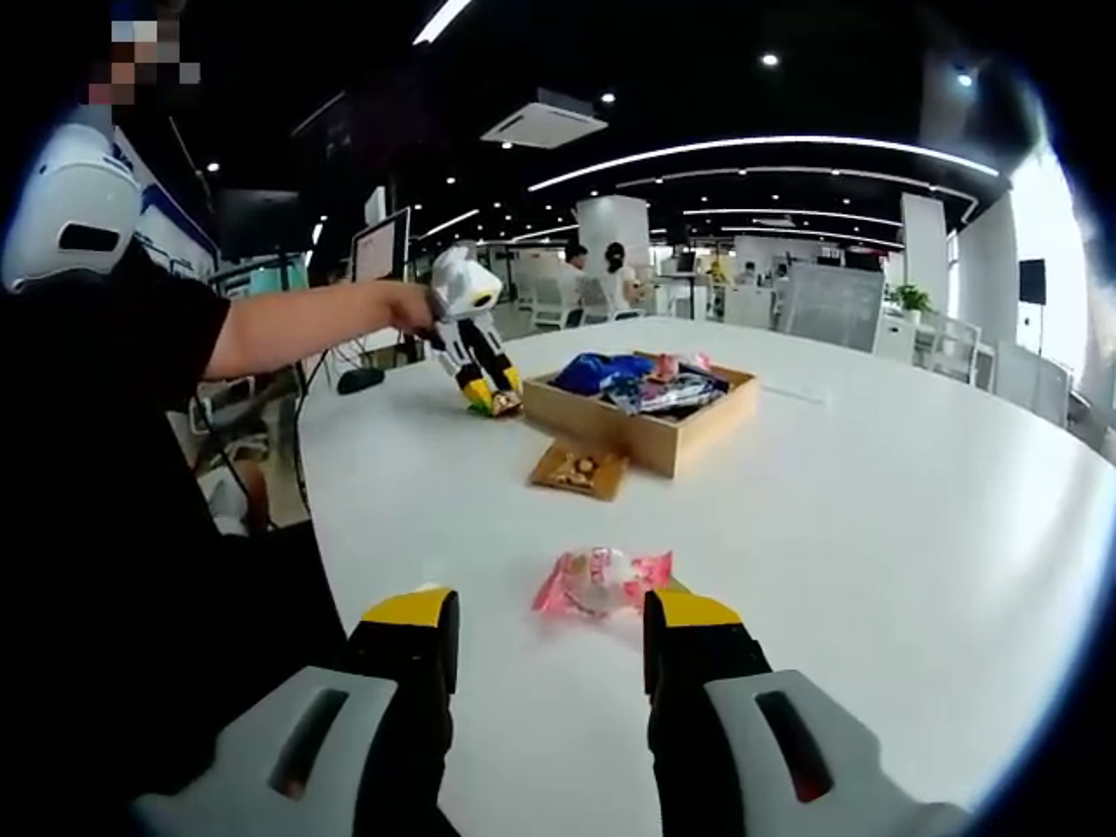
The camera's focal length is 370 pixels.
Question: Would an on-camera flash light the brown nut packet @ (590, 471) less strongly than the pink-red candy packet @ (595, 583)?
Answer: yes

Question: Pulled directly away from the camera, would the brown nut packet @ (590, 471) lead the way ahead of the pink-red candy packet @ (595, 583)?
Answer: yes

